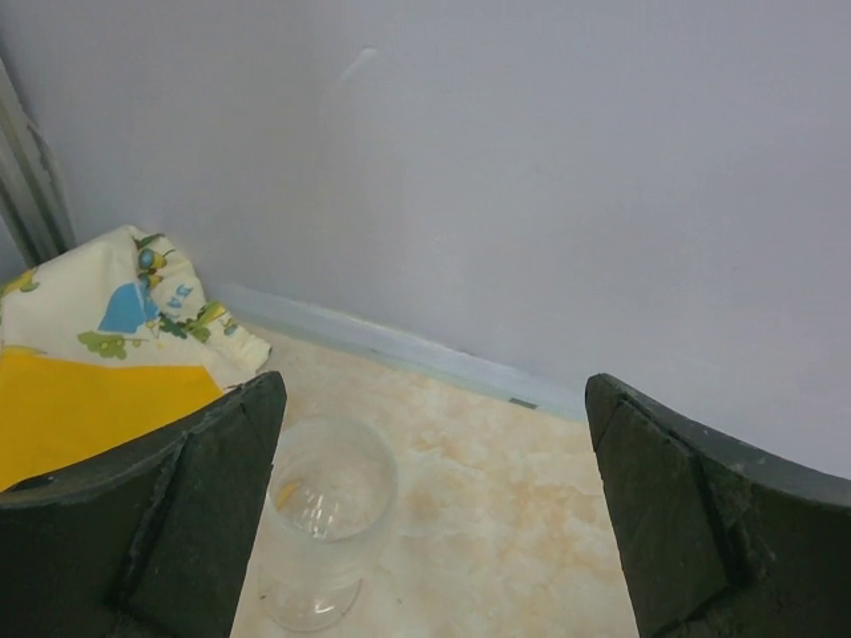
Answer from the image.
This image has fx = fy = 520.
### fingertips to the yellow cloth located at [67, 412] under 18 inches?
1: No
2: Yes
2

